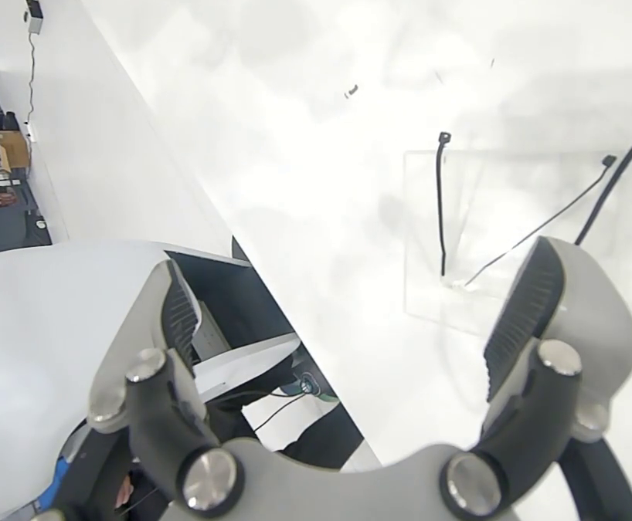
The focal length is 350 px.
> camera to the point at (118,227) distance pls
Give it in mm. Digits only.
2853
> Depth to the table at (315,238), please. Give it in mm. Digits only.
288
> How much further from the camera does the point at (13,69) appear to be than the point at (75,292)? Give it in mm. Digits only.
3018
